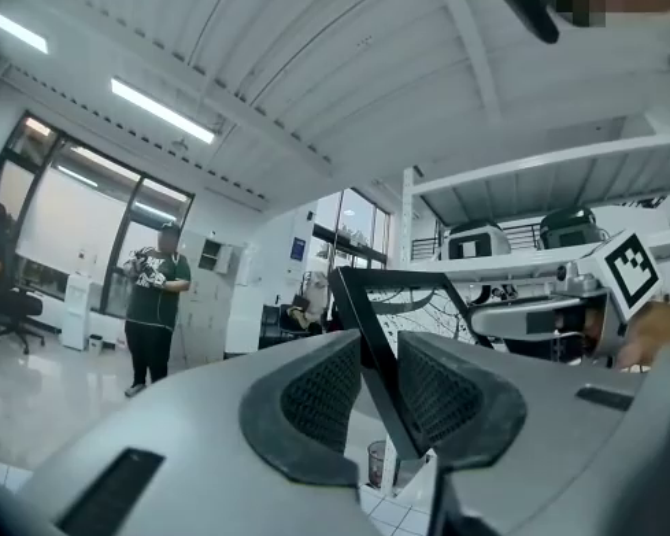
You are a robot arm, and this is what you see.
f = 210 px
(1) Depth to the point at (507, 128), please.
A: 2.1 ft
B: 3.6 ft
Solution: B
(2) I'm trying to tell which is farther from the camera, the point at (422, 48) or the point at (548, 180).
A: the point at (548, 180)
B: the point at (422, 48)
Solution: B
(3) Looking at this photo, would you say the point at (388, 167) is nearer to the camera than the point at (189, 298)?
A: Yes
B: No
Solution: A
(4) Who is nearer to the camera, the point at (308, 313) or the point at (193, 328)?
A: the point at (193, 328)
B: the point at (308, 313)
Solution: A
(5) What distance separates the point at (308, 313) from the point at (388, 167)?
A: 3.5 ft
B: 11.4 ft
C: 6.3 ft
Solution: B
